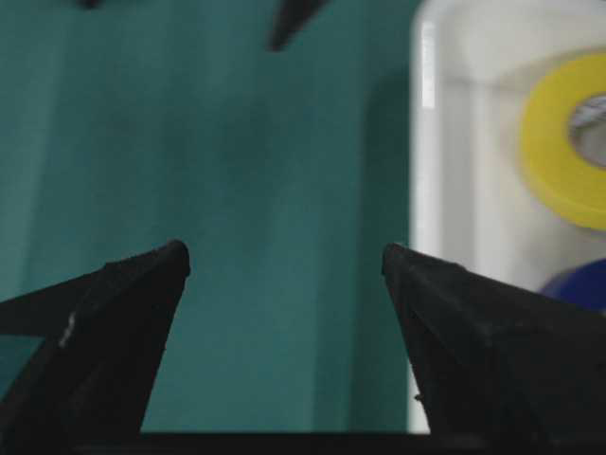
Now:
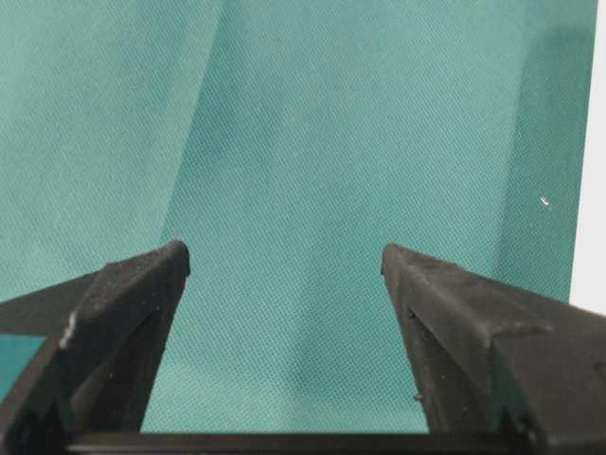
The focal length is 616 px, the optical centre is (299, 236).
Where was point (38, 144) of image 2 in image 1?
out of view
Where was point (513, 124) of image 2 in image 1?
[356, 171]
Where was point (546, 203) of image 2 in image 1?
hidden
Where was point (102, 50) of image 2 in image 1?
out of view
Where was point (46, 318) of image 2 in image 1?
on the gripper
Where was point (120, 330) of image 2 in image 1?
on the gripper
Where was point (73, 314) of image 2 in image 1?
on the gripper
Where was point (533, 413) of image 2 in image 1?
on the gripper
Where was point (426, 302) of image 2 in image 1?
on the gripper
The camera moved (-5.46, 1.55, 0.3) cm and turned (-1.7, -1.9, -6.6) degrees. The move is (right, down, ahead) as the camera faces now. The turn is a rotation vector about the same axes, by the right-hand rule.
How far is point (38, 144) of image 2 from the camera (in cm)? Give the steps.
Same point in image 1: out of view, so can't triangulate
Depth by eye ≈ 23.6 cm
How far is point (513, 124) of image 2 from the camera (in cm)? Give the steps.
Same point in image 1: (356, 171)
Lens distortion: small
Without the rotation = (356, 171) rotated by (1.7, 1.9, 6.6) degrees = (385, 160)
Shift in x = 385 - 513 = -128 px
Pixels from centre = 385 - 299 = 86 px
Depth = (focal length × move right - pixels from centre × move ahead) / shift = (616 × (-5.46) - 86 × 0.3) / (-128) = (-3363.36 - 25.8) / (-128) = -3389.16 / (-128) = 26.5 cm
